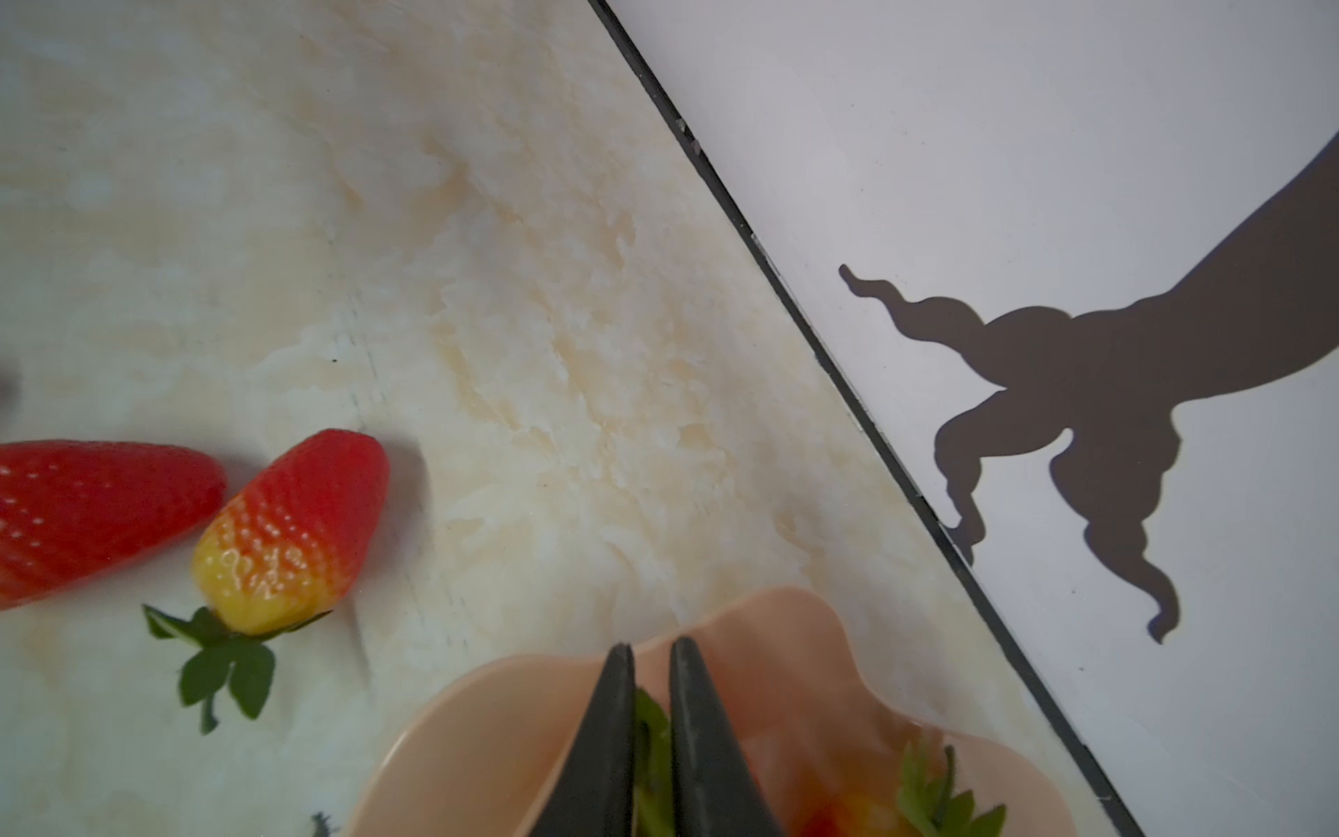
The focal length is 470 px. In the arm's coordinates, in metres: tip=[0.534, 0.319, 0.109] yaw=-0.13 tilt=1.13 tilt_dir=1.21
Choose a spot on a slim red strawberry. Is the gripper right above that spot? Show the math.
Slim red strawberry: pixel (109, 501)
Going straight down, the gripper lands at: (544, 708)
Offset right in the image: about -0.129 m
Offset up in the image: about 0.039 m
Image right, in the arm's axes = (cos(yaw), sin(yaw)) = (cos(-0.13), sin(-0.13)) = (0.992, -0.130)
Image up, in the arm's axes = (-sin(yaw), cos(yaw)) = (0.130, 0.992)
Move = offset right * image right + offset up * image up = -0.129 * (0.992, -0.130) + 0.039 * (0.130, 0.992) = (-0.123, 0.055) m
Goal = tip + move = (0.534, 0.319) + (-0.123, 0.055) = (0.411, 0.374) m
Length of the move = sqrt((-0.123)^2 + 0.055^2) = 0.135 m
Lined up (within 0.02 m)? 0.135 >= 0.02, so no
